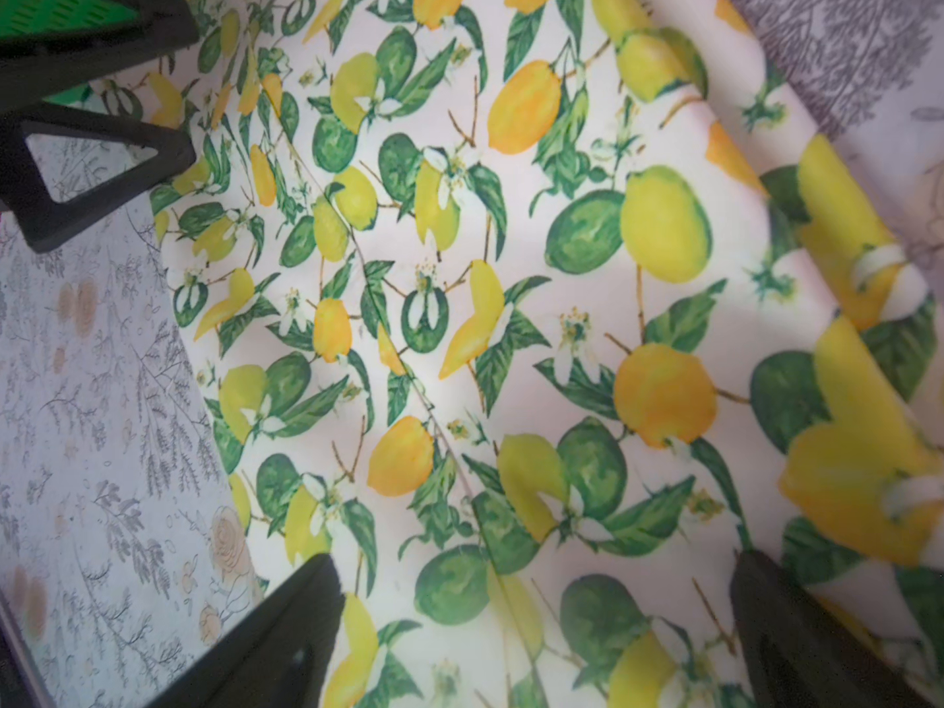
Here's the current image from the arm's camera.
I need to know whether the green basket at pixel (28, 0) is less than 210 millimetres from the hand's fingertips. Nope
